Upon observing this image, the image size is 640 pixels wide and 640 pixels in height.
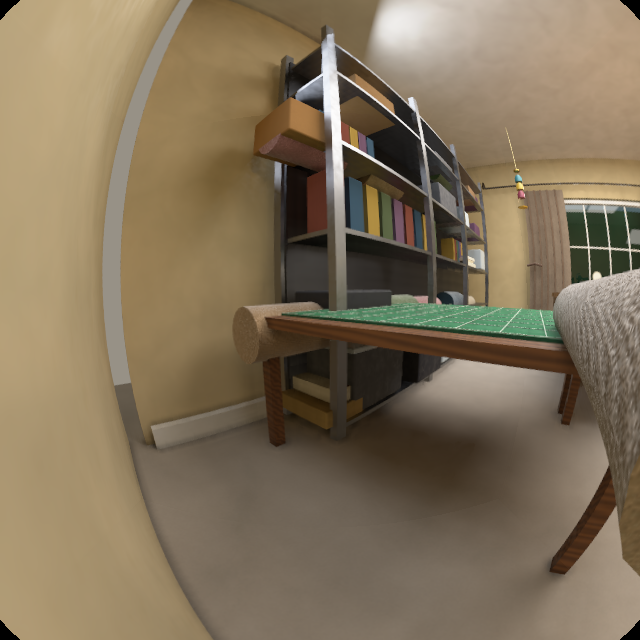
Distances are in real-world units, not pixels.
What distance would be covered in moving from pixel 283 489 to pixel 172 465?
54.8 cm

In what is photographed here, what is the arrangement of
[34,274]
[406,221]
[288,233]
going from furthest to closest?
[406,221]
[288,233]
[34,274]

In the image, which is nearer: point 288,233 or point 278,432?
point 278,432

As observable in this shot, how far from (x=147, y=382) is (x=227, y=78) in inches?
76.37

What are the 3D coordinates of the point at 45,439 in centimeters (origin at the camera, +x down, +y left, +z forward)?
(9.0, 20.8, 10.6)

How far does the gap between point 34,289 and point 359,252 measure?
6.311ft

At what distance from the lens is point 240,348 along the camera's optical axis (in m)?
1.193

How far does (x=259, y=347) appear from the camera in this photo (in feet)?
3.495

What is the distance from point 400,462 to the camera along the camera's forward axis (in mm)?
1051

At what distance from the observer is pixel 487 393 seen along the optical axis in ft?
5.541

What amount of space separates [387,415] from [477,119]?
415.1cm

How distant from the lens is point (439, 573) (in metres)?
0.448

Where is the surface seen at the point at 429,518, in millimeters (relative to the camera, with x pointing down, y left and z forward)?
(694, -383, 686)

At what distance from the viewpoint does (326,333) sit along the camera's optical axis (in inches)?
33.01

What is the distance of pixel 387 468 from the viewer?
1018mm

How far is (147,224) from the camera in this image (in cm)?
105.0

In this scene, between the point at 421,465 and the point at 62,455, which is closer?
the point at 62,455

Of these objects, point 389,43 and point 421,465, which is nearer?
point 421,465

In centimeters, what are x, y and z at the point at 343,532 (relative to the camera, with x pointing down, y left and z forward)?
(70.1, -7.8, 67.3)

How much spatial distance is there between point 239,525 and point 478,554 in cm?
79.0

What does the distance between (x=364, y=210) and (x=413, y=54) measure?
2245 mm

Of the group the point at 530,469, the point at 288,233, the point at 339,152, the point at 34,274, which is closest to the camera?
the point at 34,274

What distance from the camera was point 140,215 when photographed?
1.017 metres
